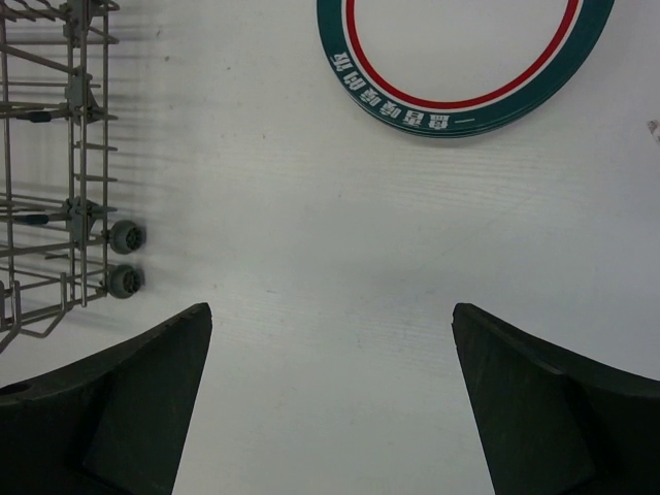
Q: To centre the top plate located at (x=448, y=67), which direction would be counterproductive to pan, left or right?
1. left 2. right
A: 1
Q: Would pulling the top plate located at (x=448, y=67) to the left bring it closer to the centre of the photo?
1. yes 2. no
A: 1
